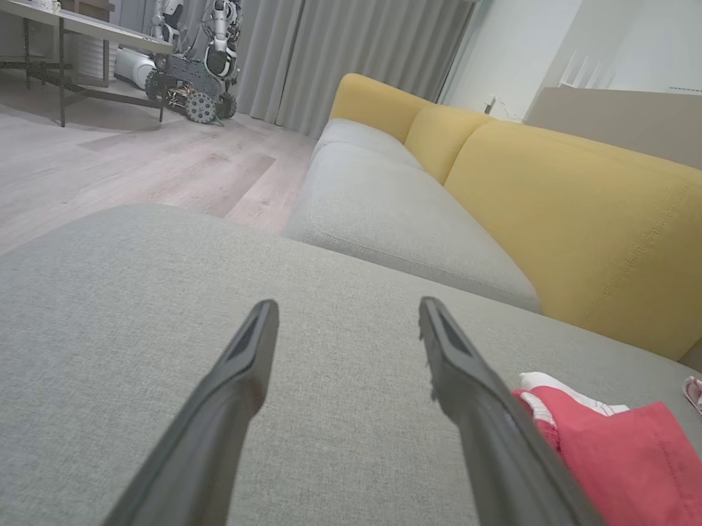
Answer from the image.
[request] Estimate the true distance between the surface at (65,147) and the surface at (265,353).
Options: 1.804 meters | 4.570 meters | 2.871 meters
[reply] 1.804 meters
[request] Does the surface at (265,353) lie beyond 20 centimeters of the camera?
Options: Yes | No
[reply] No
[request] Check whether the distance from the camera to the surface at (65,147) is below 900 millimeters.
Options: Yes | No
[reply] No
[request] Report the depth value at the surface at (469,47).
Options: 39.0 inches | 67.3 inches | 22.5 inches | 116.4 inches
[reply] 116.4 inches
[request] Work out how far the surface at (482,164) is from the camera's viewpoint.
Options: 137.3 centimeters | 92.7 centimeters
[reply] 137.3 centimeters
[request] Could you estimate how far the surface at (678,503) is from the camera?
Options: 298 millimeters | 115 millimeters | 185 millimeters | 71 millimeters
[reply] 185 millimeters
